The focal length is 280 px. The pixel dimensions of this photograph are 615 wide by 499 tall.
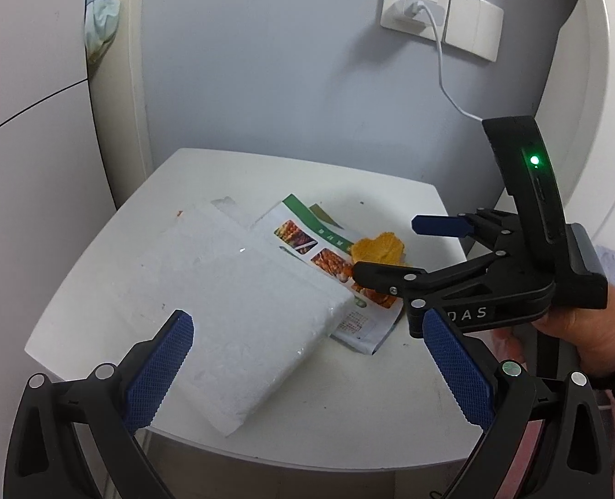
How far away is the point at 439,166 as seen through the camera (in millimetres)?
384

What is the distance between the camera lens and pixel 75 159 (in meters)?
0.268

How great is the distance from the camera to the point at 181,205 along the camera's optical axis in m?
0.268

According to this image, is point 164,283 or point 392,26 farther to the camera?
point 392,26

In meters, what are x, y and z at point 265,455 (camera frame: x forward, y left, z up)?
(0.124, 0.023, -0.115)

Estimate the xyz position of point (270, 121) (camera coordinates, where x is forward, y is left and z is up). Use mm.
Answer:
(361, 52, 177)

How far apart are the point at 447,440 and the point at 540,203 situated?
149mm

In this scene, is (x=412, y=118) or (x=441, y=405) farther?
(x=412, y=118)

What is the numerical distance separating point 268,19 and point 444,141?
297 mm

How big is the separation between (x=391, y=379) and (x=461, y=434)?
67 mm

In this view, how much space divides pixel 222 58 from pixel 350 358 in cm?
37.4

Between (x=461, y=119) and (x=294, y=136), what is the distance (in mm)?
245

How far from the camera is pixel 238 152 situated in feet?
1.297

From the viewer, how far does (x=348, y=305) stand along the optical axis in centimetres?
17.4

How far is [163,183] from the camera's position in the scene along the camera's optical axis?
292mm

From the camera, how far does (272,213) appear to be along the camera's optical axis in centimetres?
25.8

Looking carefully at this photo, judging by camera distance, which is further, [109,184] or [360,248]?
[109,184]

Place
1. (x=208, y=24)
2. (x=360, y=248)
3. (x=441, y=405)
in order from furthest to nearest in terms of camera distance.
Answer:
(x=208, y=24) → (x=360, y=248) → (x=441, y=405)

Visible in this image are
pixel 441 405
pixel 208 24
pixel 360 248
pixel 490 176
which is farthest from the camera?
pixel 490 176

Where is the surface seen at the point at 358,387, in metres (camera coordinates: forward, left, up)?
(0.162, -0.032, -0.088)

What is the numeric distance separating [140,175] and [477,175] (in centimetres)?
55.0

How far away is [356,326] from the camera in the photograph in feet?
0.609

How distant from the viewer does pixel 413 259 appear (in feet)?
0.830
